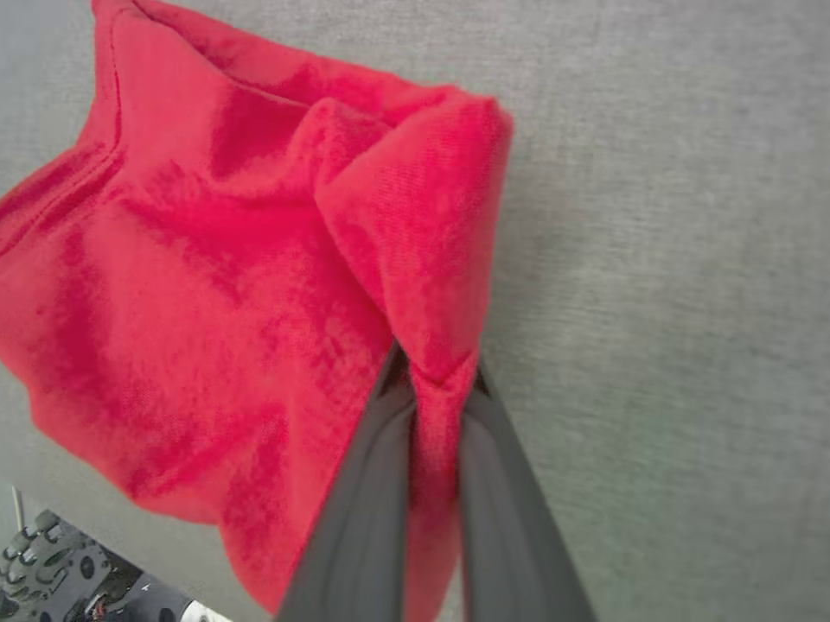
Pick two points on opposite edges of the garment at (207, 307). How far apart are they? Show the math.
Real size ≈ 19.6 cm
Edge pixels: (149, 509), (284, 47)
Apparent size = √((284 - 149)² + (509 - 47)²) = 481 px
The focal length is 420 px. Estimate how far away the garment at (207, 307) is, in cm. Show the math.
Depth = focal length · real size / apparent size = 420 · 19.6 / 481 = 17.1 cm
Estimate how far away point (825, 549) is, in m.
0.11
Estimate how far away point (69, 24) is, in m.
0.22
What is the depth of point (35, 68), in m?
0.23
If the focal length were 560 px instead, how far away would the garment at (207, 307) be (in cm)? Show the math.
Depth = focal length · real size / apparent size = 560 · 19.6 / 481 = 22.8 cm
